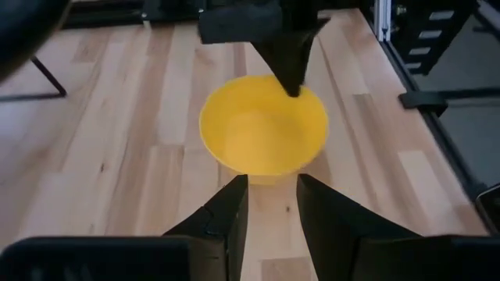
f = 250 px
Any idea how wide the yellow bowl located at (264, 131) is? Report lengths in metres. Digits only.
0.123
